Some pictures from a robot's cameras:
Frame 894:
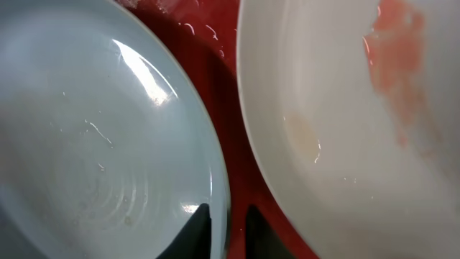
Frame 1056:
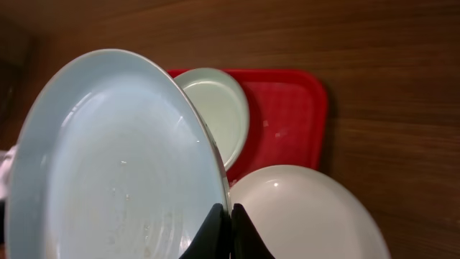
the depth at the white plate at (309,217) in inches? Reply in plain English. That's 9.8 inches.
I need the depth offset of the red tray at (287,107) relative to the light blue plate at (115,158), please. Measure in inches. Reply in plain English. About 6.9 inches further away.
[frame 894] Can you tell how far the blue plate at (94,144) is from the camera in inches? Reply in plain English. Somewhere near 4.8 inches.
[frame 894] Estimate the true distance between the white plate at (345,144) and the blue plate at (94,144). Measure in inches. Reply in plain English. They're about 4.7 inches apart.
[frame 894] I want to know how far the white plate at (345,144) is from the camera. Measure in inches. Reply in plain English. About 3.6 inches from the camera.
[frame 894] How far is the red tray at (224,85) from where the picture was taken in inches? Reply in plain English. Approximately 3.9 inches.
